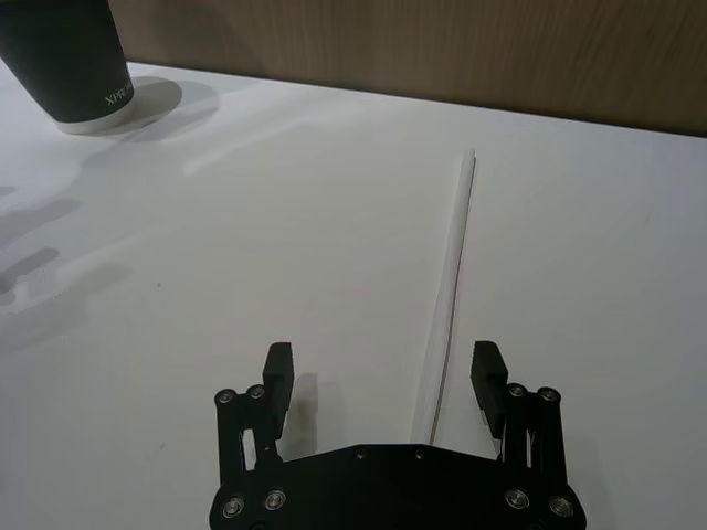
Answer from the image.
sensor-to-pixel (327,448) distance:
0.173 metres
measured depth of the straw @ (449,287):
0.226 metres
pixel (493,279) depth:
0.229 metres
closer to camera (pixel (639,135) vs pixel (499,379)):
Pixel (499,379)
